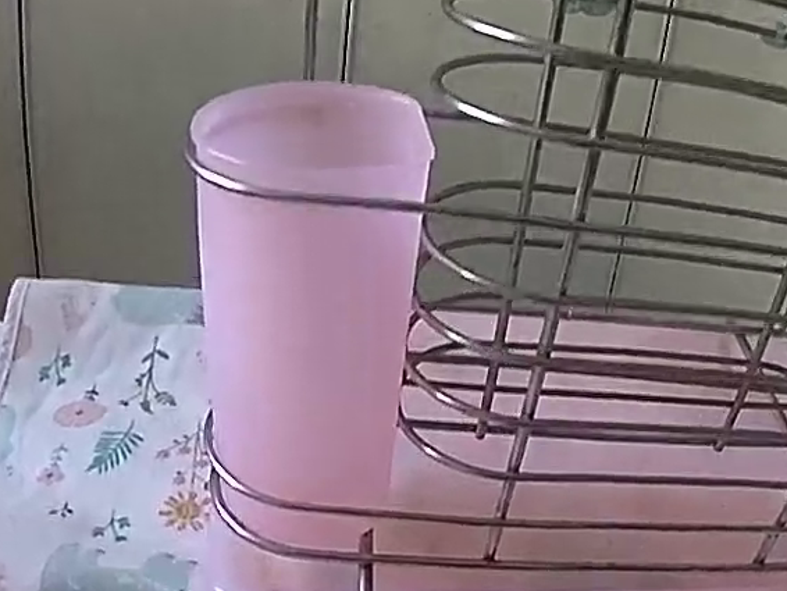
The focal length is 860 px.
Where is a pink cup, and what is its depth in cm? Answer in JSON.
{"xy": [310, 291], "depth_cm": 20.1}
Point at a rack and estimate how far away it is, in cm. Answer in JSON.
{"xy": [704, 385], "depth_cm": 35.1}
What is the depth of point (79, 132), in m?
0.960
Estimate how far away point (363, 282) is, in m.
0.203
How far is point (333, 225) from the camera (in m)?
0.189
